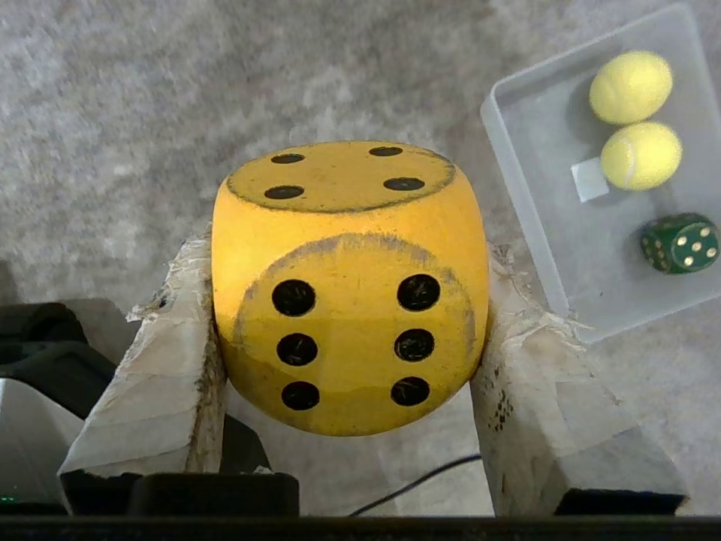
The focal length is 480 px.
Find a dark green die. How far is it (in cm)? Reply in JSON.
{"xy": [681, 235], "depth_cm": 47.0}
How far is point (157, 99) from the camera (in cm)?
53.2
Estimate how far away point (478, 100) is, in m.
0.508
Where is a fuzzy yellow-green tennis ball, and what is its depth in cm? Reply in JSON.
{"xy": [632, 85], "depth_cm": 44.3}
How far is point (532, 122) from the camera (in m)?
0.507
